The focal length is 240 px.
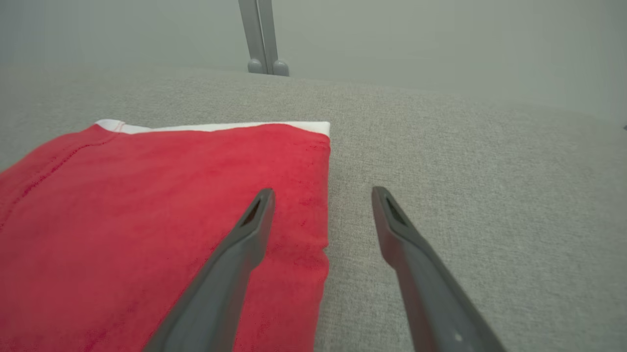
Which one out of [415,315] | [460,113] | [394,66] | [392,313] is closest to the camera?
[415,315]

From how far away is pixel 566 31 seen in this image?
45.5 cm

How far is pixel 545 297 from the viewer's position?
13.3 centimetres

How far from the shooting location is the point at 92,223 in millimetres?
107

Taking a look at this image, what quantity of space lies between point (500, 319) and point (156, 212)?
186mm

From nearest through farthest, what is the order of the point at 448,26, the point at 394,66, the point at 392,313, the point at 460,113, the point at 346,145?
1. the point at 392,313
2. the point at 346,145
3. the point at 460,113
4. the point at 448,26
5. the point at 394,66

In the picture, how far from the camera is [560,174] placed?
196mm

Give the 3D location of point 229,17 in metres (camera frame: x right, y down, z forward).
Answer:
(-0.194, -0.365, 0.550)

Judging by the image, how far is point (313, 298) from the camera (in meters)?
0.11

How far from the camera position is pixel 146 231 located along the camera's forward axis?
107mm

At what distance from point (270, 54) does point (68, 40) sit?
598mm

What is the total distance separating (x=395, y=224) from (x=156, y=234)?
0.10m

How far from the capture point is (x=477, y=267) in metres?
0.14

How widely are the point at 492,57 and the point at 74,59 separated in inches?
44.63

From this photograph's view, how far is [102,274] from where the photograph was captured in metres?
0.10

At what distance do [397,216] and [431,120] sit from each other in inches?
7.40

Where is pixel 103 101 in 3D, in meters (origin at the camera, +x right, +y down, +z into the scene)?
(-0.231, -0.081, 0.259)

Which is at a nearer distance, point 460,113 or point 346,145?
point 346,145

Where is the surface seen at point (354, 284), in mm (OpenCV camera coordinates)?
(24, 62, 138)

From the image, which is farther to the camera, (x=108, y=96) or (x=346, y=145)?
(x=108, y=96)

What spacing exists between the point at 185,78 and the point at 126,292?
0.28 metres

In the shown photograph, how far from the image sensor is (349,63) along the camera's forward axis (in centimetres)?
58.5

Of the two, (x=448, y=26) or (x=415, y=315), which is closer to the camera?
(x=415, y=315)
